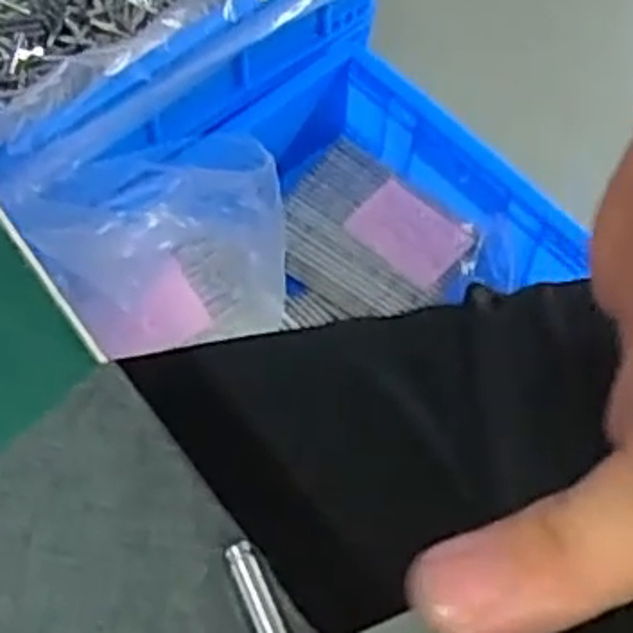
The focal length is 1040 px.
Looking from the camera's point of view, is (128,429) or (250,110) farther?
(250,110)

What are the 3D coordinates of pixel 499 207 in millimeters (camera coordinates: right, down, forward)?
(148, -89, 843)

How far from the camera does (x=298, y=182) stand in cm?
89.4

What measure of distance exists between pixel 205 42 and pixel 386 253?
23.7 cm

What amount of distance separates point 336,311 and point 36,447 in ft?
2.308

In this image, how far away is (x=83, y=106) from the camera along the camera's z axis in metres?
0.719

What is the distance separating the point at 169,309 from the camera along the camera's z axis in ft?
2.610

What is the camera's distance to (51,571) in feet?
0.525

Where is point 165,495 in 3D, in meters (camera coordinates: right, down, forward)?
(-0.024, 0.028, 0.166)

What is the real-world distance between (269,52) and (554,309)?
0.502m

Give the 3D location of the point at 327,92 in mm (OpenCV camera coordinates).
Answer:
(9, -192, 883)

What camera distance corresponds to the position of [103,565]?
0.161 m

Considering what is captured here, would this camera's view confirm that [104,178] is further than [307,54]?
No

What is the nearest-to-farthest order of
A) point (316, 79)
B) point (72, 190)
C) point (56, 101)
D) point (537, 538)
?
1. point (537, 538)
2. point (72, 190)
3. point (56, 101)
4. point (316, 79)

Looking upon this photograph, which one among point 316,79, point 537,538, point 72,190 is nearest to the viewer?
point 537,538

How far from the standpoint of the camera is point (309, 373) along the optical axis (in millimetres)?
447

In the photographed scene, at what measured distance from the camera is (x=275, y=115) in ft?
2.844

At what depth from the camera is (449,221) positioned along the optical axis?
874 mm

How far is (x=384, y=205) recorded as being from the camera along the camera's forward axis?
2.913 feet

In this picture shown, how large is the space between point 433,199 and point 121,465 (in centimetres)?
75.7

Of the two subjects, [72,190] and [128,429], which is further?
[72,190]

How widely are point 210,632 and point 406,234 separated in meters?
0.735

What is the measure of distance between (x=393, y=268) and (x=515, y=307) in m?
0.448
